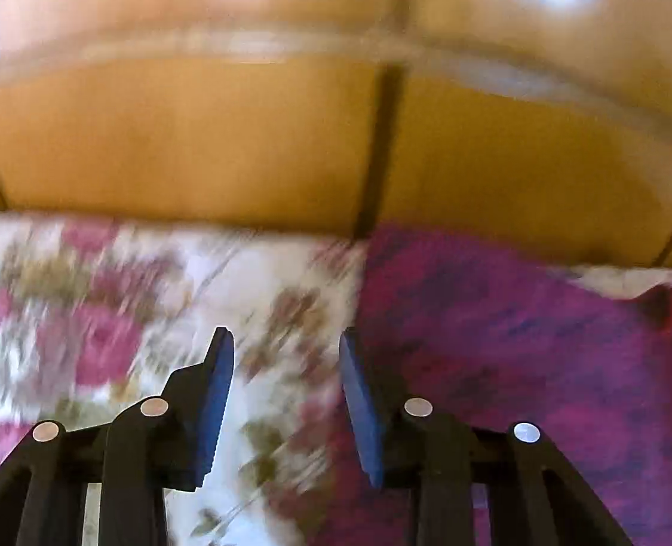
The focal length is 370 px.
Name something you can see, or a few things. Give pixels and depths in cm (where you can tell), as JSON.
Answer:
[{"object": "garment", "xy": [527, 363]}, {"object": "bedspread", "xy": [20, 327], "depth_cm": 16.6}]

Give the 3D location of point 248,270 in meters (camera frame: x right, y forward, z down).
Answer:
(-0.057, 0.235, -0.001)

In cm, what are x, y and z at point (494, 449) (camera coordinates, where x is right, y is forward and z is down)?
(3.6, 7.0, 3.9)

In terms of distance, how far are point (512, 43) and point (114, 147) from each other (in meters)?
0.31

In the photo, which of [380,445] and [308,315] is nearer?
[380,445]

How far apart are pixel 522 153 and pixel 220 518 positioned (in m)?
0.30

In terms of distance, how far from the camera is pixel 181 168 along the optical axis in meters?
0.26

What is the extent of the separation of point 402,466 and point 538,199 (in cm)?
28.9

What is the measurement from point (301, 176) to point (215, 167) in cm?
6.7

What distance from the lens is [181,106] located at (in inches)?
8.91

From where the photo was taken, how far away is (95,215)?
0.29 metres

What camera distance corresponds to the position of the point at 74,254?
22.3 cm

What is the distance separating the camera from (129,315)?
0.19 m

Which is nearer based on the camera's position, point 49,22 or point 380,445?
point 380,445

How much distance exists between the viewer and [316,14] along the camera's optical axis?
0.18m

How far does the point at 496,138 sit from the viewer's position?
0.24 metres

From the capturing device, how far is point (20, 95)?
19.8 cm
